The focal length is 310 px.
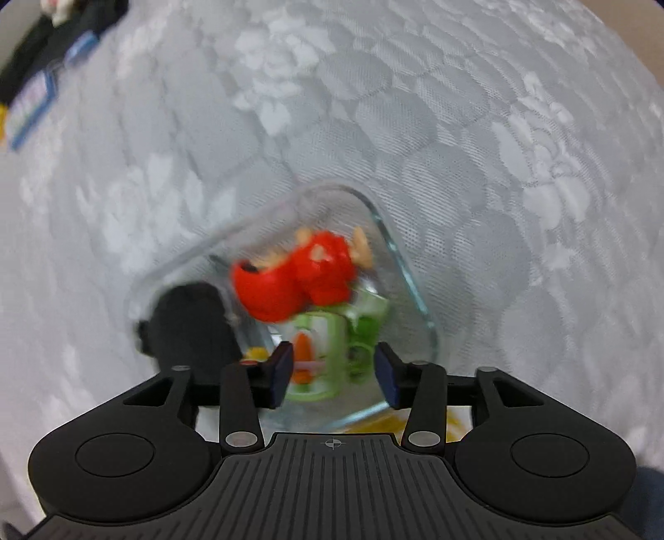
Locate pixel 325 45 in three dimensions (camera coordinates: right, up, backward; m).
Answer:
(-0.008, 0.238, -0.254)

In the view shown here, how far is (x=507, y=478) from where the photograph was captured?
0.044 m

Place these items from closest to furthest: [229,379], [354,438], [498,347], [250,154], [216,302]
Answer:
[354,438] → [229,379] → [216,302] → [498,347] → [250,154]

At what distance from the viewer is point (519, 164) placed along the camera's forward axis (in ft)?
0.730

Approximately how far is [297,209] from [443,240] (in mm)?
110

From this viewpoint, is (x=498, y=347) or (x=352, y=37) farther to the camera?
(x=352, y=37)

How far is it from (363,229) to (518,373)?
163 mm

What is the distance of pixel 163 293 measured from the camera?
6.60 inches

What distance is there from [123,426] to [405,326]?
0.607ft

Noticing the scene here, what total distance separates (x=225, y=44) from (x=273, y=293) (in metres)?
0.299

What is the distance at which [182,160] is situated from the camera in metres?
0.243

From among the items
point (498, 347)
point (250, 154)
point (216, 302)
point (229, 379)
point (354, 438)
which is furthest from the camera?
point (250, 154)

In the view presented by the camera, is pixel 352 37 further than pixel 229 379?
Yes

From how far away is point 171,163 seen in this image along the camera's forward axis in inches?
9.58

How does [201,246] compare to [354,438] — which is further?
[201,246]

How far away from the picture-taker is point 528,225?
215 mm

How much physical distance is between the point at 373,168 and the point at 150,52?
1.152 feet

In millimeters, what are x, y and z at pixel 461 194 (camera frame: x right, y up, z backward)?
(100, 64, -222)

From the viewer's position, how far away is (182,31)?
0.279 meters

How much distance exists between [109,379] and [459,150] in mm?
365

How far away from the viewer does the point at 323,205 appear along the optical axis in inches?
8.94

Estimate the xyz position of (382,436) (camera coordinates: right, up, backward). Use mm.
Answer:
(11, -36, -63)

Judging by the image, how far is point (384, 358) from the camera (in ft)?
0.384
